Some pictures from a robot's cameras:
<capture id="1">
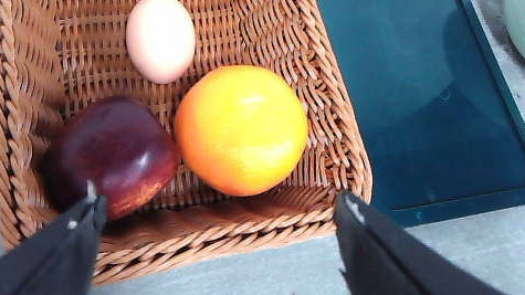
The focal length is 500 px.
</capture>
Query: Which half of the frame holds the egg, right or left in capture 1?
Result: Left
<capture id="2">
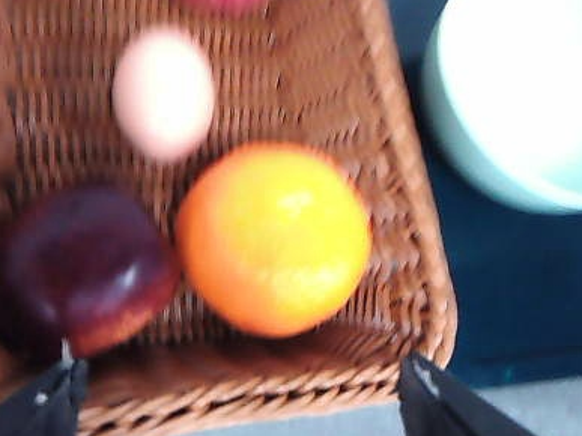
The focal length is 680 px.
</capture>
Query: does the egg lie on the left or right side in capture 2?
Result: Left
